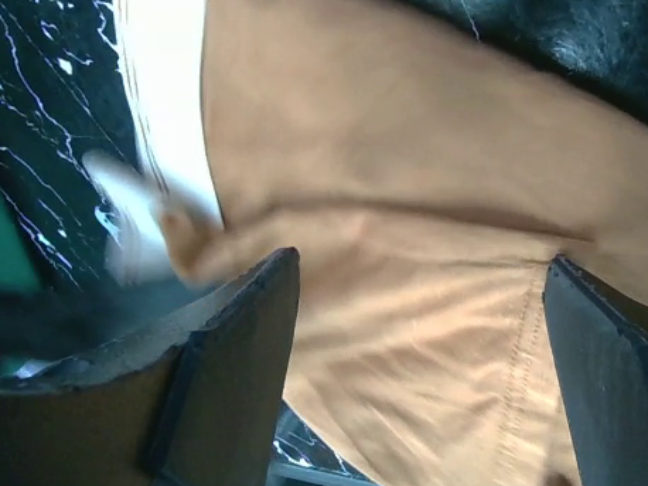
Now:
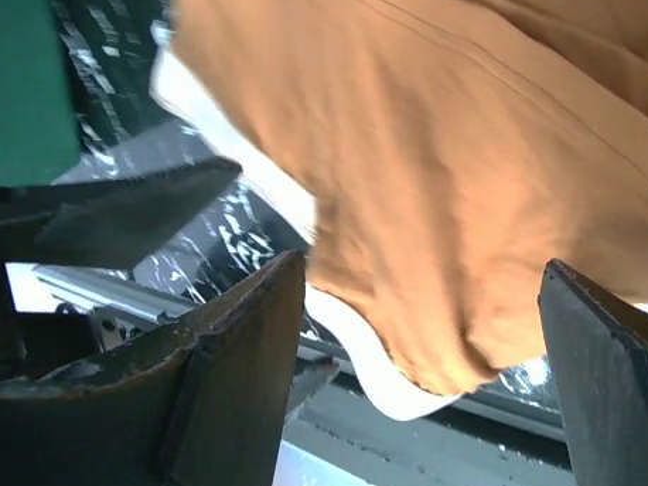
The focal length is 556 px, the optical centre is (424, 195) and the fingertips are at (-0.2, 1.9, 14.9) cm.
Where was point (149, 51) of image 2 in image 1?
[95, 231]
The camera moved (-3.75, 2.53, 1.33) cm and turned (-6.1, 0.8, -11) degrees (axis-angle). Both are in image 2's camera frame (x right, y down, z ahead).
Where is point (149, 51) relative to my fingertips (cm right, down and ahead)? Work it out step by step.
Same point in image 1: (95, 231)
Lens distortion: small
Without the rotation = (95, 231) rotated by (6.1, -0.8, 11) degrees = (88, 107)
Shift in x = 88 − 149 = -61 px
Pixels from centre = 88 − 424 = -336 px
Depth = (focal length × move right − pixels from centre × move ahead) ÷ shift = (556 × (-3.75) − (-336) × 1.33) ÷ (-61) = (-2085 − (-446.88)) ÷ (-61) = -1638.12 ÷ (-61) = 26.9 cm
Right of the camera ≈ -13.5 cm
Down from the camera ≈ -7.1 cm
From the fingertips = (right, down, depth) − fingertips = (-13.5, -7.1, 26.9) − (-0.2, 1.9, 14.9) = (-13.3, -9.0, 12.0) cm
Would closing now pinch that exact spot? no
